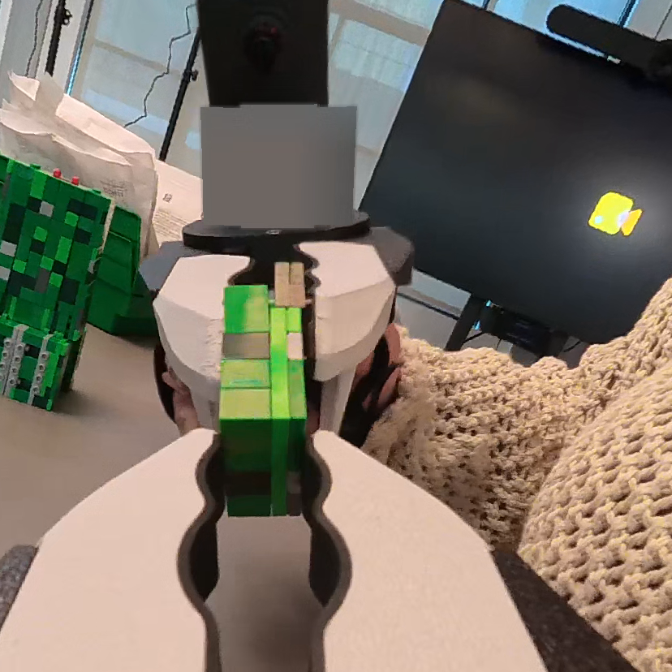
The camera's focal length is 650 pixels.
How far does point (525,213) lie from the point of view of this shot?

Estimated at 2.948 m.

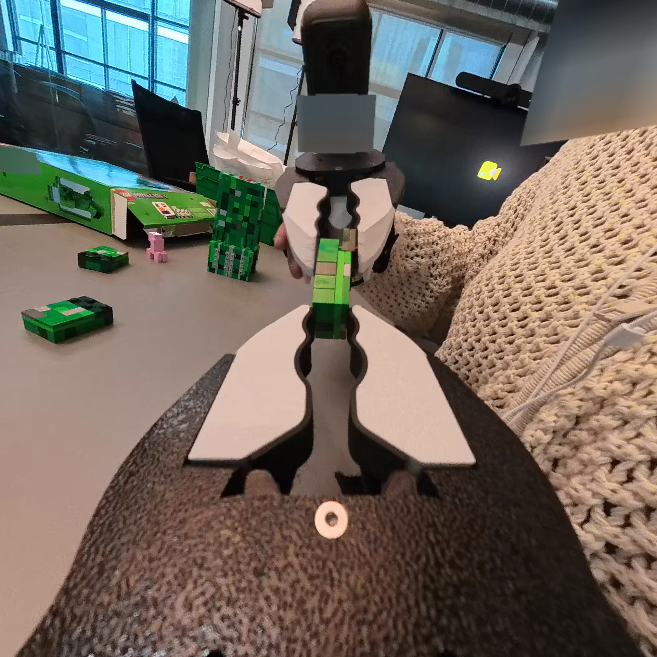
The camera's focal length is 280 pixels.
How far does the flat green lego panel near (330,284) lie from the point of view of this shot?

Estimated at 0.125 m.

